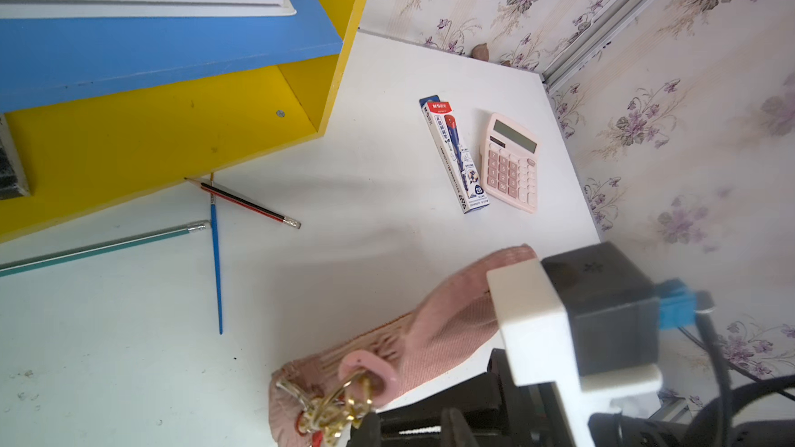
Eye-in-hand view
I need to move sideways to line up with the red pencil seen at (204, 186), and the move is 21.8 cm to the left.
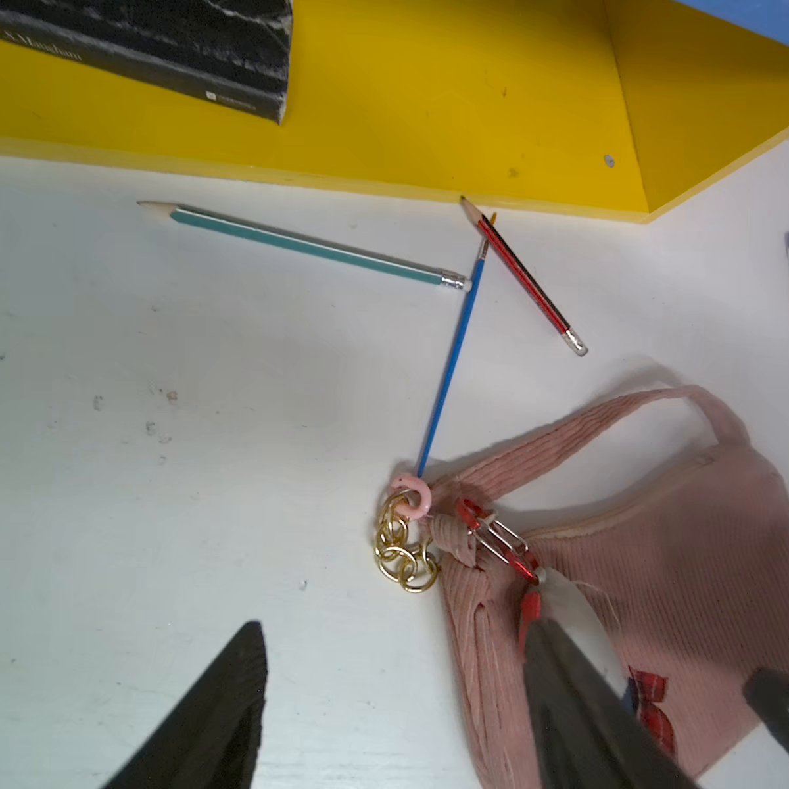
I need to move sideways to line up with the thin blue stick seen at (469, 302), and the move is 3.9 cm to the right.
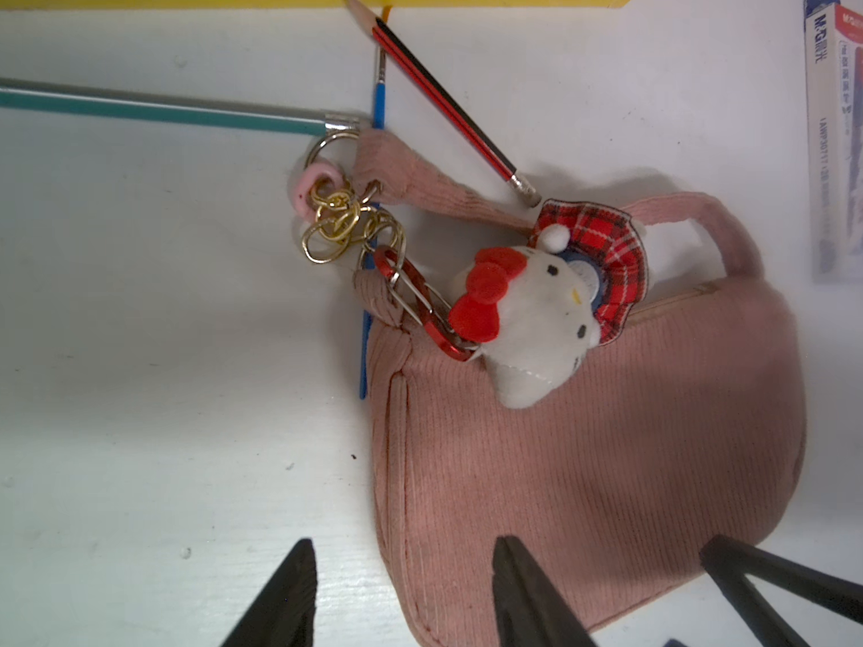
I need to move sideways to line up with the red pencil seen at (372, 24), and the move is 1.5 cm to the left.
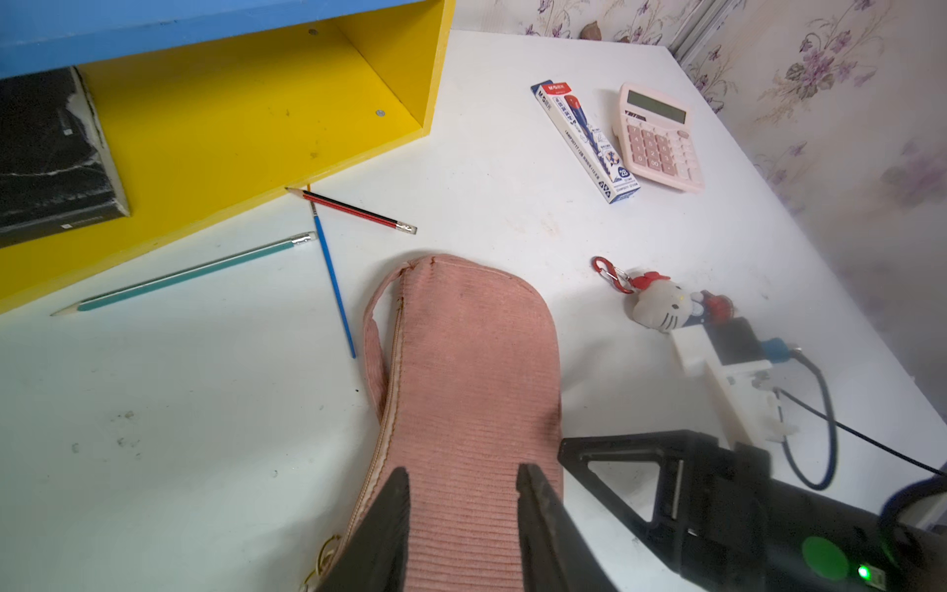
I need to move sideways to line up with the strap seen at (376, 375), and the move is 7.0 cm to the left.
